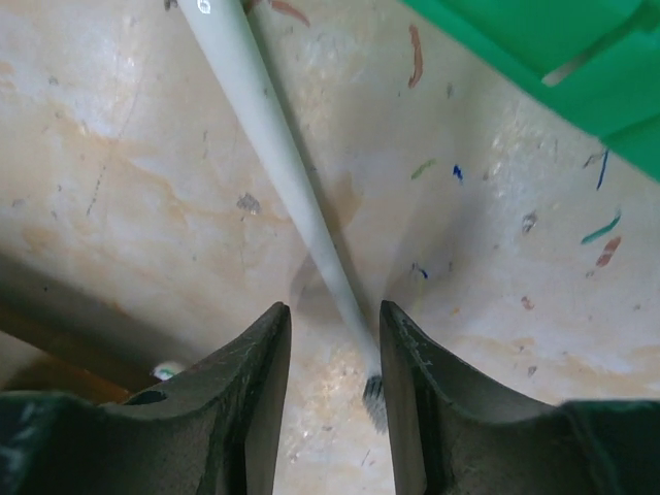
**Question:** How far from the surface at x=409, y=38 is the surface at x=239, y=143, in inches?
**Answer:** 2.2 inches

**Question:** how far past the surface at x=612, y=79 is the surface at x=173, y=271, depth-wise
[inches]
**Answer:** 3.5 inches

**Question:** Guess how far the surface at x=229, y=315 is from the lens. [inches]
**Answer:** 6.5 inches

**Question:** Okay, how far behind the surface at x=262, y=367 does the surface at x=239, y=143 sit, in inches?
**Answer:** 1.5 inches

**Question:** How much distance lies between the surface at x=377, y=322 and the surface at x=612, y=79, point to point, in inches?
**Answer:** 4.0 inches

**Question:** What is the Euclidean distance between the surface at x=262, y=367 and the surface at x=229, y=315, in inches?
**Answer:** 2.9 inches

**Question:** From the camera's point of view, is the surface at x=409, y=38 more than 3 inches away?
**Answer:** yes

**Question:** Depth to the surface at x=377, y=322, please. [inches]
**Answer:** 6.0 inches

